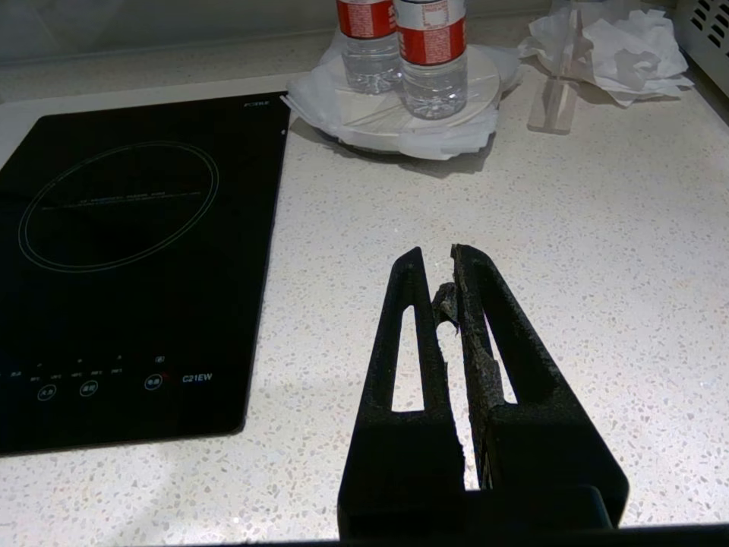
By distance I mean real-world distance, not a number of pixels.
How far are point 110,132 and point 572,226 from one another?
0.514m

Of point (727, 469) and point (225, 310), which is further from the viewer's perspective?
point (225, 310)

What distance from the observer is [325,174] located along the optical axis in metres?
0.487

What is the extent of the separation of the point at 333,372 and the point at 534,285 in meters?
0.164

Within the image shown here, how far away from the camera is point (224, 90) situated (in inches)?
24.23

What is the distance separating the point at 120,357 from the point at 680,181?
0.489m

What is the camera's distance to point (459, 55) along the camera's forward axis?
1.420 ft

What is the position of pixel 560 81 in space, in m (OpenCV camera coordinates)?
(0.220, -0.216, 0.528)

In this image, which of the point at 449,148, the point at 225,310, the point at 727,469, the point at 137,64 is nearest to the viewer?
the point at 727,469

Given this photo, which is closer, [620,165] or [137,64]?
[620,165]

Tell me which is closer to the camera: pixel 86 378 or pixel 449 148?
pixel 86 378

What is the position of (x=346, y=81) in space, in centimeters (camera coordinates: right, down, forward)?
(-1.8, -21.0, 53.6)

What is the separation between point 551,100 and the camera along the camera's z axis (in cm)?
51.3

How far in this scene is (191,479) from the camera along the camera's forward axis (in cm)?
30.8

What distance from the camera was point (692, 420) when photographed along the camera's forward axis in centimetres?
28.3

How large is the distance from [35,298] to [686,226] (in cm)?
54.3

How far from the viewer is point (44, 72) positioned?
64.8cm

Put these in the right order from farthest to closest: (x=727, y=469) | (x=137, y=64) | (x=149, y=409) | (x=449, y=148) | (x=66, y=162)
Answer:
1. (x=137, y=64)
2. (x=66, y=162)
3. (x=449, y=148)
4. (x=149, y=409)
5. (x=727, y=469)

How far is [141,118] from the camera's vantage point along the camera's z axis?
23.42 inches

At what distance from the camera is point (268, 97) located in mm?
590

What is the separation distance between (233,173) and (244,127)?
83 millimetres

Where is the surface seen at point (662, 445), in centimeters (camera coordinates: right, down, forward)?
(18.0, 10.4, 27.6)

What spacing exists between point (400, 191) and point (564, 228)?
151 millimetres
